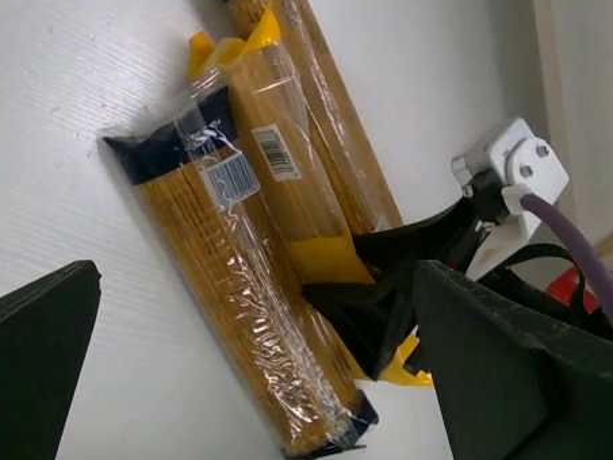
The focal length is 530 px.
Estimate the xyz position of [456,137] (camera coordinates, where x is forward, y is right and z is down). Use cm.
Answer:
(51.9, 14.5, -9.0)

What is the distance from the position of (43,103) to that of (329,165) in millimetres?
187

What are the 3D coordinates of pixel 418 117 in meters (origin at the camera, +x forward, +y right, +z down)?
(0.483, 0.101, -0.103)

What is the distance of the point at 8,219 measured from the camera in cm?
27.6

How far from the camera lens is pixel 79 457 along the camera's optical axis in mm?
306

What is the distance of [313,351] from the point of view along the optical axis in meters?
0.369

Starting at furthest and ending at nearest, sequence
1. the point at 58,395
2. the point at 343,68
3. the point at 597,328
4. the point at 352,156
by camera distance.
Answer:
the point at 343,68 → the point at 352,156 → the point at 597,328 → the point at 58,395

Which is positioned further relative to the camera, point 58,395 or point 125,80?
point 125,80

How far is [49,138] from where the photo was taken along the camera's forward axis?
28.7cm

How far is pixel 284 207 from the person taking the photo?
0.340 metres

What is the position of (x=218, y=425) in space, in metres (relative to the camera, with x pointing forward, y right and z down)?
(0.365, -0.061, 0.135)

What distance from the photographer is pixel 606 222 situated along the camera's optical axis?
1.883 ft

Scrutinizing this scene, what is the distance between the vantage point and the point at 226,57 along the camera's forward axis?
1.029 feet

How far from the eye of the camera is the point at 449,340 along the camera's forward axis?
12.2 centimetres

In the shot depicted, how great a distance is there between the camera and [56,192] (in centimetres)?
29.1

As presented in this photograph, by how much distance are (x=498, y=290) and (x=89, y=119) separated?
25.2cm

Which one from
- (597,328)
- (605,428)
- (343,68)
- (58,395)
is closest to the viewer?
(605,428)

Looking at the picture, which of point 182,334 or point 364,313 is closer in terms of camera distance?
point 364,313

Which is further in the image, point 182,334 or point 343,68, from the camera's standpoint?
point 343,68

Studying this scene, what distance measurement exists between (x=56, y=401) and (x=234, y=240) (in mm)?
206

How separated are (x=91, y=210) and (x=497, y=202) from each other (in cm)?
22.1

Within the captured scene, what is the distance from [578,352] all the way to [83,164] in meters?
0.283

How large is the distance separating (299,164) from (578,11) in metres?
0.376
